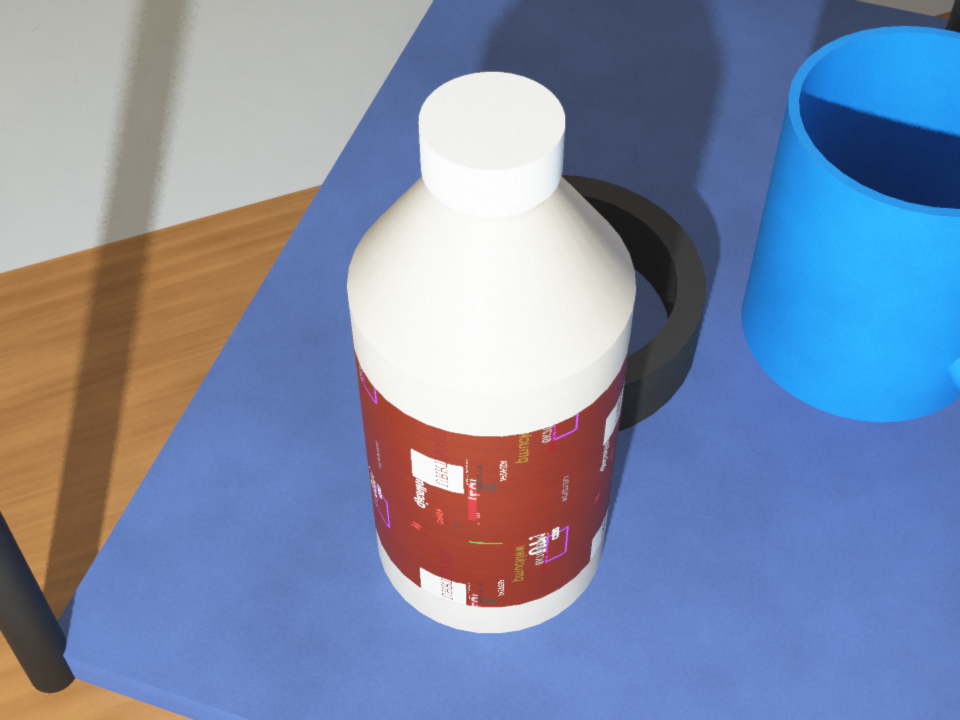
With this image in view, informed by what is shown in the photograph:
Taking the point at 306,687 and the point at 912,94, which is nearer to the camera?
the point at 306,687

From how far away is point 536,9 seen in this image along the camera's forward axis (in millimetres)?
560

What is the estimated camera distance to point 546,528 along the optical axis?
0.347m

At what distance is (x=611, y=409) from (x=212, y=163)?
0.252m

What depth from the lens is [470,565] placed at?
35.7 cm

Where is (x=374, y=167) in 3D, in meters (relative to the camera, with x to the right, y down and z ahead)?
(-0.039, -0.070, 0.503)

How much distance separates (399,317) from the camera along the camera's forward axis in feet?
0.986

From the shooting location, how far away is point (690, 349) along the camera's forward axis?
0.429 metres

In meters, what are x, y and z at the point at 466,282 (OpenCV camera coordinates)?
(-0.003, -0.016, 0.291)

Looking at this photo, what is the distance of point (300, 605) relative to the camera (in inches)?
15.40

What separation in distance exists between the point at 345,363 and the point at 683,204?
0.137 meters

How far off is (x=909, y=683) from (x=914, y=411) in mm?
91

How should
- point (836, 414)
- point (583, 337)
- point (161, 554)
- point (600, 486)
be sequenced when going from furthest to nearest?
point (836, 414) > point (161, 554) > point (600, 486) > point (583, 337)

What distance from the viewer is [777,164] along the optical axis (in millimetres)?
400

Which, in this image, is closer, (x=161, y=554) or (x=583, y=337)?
(x=583, y=337)

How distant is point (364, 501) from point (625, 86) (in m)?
0.210

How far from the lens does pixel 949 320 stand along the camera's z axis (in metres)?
0.393
